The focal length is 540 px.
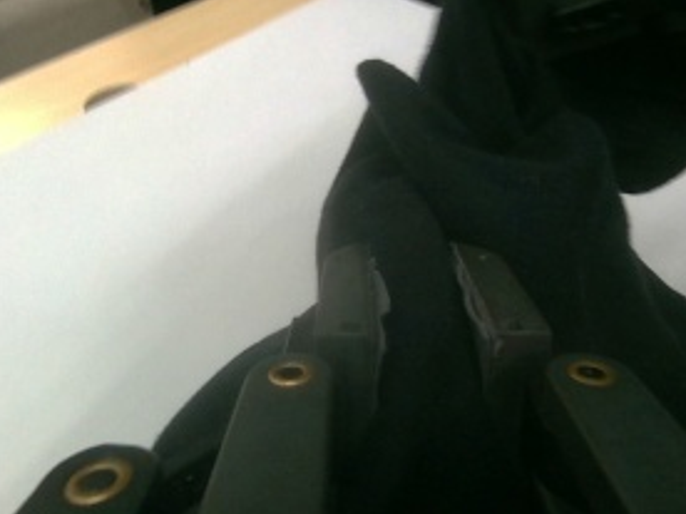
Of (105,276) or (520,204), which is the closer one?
(520,204)

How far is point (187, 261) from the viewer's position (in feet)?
0.880

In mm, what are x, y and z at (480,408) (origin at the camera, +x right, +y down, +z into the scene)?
(21, 23, 82)

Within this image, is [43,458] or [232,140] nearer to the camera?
[43,458]

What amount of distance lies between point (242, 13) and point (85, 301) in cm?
33.4

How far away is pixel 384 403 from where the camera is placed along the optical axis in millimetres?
83

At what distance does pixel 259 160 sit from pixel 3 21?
1882 mm

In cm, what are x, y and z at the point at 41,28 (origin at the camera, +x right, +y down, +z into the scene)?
(-95.5, -72.4, 172.2)

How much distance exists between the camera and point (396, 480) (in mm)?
77

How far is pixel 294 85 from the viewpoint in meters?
0.376

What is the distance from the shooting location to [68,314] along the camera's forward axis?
24.5 centimetres

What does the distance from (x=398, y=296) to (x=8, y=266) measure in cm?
23.7

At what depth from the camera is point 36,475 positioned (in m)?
0.199

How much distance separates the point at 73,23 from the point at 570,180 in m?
2.003

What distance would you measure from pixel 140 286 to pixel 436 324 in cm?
20.0

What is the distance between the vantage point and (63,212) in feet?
0.942

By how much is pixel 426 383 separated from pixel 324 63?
354 millimetres

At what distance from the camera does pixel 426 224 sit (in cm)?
12.2

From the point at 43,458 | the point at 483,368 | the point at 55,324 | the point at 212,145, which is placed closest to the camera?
the point at 483,368

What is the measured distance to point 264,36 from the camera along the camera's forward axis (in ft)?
1.377

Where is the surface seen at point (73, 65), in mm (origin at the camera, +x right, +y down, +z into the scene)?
(-206, -146, 416)

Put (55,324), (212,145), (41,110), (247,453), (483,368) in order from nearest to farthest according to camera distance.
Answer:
(247,453) → (483,368) → (55,324) → (212,145) → (41,110)

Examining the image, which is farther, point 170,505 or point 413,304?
point 413,304
